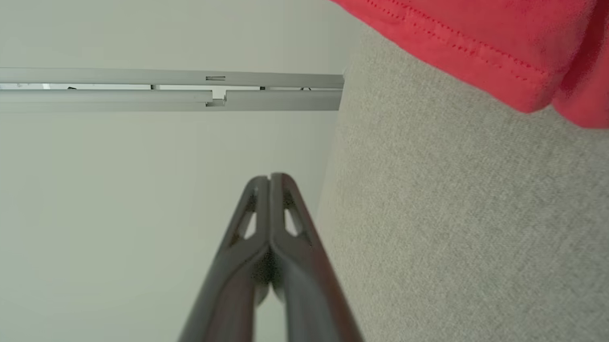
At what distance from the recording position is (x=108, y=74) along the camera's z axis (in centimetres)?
64.7

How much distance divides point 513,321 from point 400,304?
3.92 inches

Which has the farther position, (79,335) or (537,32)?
(79,335)

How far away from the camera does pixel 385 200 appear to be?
0.31 m

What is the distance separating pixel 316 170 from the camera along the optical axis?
0.85 m

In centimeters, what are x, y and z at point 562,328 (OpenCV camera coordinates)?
(10.1, 6.2, 16.9)

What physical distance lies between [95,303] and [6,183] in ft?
1.35

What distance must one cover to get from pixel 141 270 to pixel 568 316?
93.0 centimetres

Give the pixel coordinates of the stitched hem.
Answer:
(447, 43)

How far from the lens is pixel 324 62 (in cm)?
72.7

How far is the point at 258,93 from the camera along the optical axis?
0.73 m

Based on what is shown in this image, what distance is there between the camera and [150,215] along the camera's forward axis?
838 mm

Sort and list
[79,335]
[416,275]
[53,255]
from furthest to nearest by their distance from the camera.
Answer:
[79,335] → [53,255] → [416,275]

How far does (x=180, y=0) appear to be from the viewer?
0.60 meters

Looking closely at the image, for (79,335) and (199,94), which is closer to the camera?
(199,94)

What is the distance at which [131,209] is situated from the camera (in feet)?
2.68

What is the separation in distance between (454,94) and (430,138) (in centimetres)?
3.2

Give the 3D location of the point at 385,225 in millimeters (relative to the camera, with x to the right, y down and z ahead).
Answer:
(59, 41, 307)
